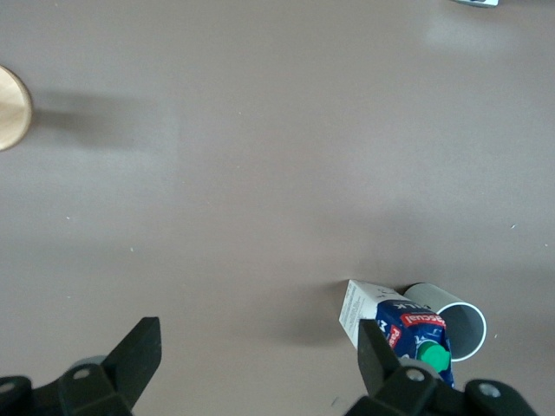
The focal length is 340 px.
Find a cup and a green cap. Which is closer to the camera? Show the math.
Cup: at (465, 321), depth ≈ 48.4 cm
Green cap: at (432, 353), depth ≈ 34.2 cm
Depths: 34.2 < 48.4
Closer: green cap
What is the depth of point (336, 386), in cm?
54.6
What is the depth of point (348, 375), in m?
0.546
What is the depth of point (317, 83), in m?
0.499
